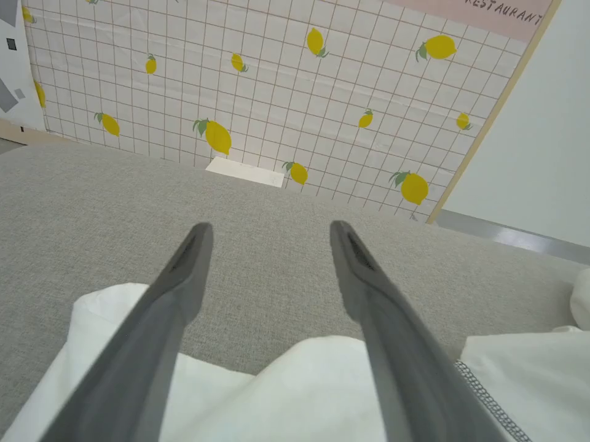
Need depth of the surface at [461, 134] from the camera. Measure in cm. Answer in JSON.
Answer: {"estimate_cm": 81.2}
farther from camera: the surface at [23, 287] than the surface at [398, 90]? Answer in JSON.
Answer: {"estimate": false}
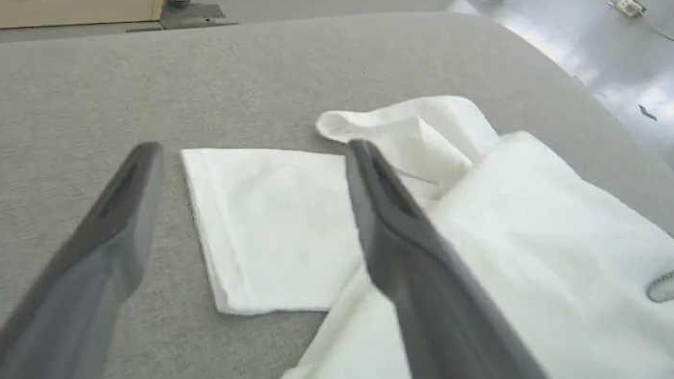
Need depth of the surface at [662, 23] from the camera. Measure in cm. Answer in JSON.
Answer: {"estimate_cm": 211.7}
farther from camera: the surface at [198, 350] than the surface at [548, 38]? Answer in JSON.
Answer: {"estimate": false}
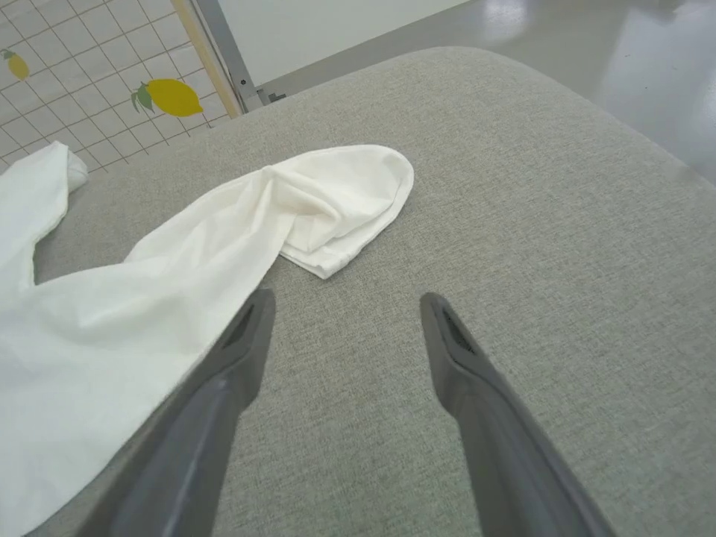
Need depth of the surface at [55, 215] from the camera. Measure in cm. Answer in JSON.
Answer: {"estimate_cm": 25.7}
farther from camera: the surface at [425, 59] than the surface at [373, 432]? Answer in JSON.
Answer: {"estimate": true}
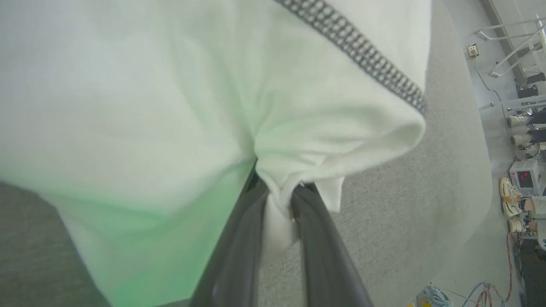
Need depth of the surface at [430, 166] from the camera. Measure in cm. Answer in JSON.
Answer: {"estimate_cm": 23.9}
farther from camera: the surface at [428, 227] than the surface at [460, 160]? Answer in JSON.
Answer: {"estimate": false}
